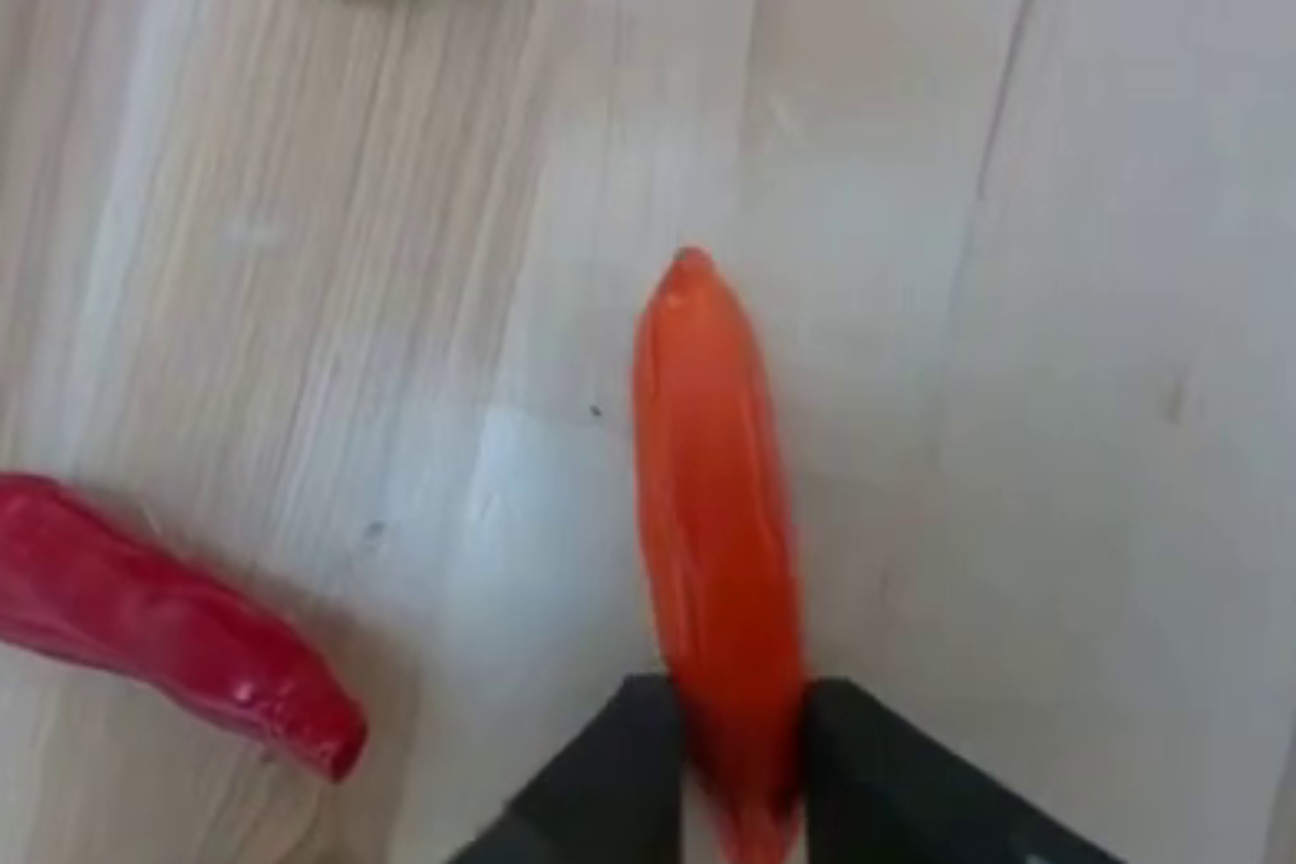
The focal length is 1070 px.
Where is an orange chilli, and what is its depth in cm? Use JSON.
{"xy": [717, 588], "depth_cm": 9.9}
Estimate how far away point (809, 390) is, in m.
0.105
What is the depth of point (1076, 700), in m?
0.106
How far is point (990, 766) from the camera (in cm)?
10.6
